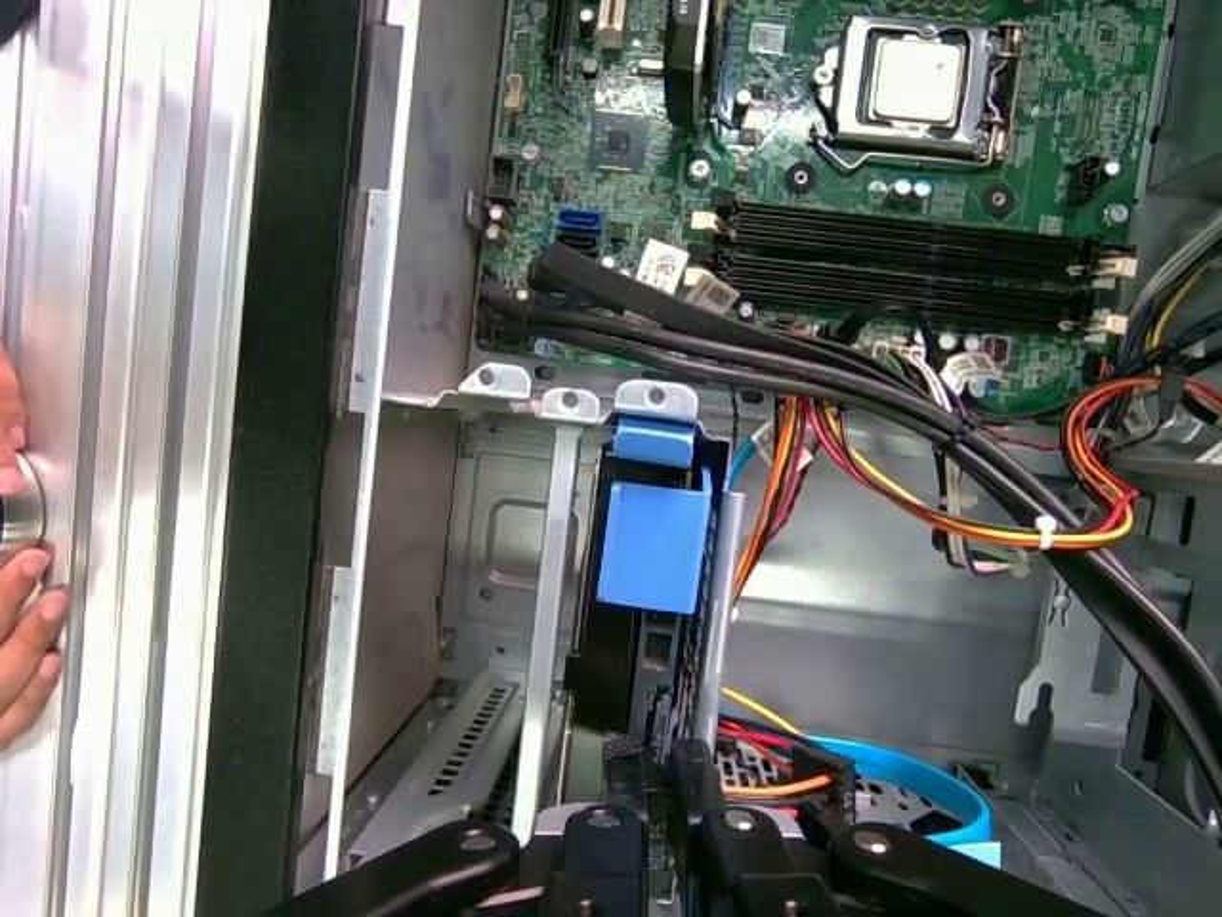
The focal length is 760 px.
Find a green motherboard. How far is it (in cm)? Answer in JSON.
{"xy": [587, 138], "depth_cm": 29.4}
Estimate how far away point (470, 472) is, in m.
0.318
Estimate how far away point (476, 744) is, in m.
0.251
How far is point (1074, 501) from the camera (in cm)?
27.1
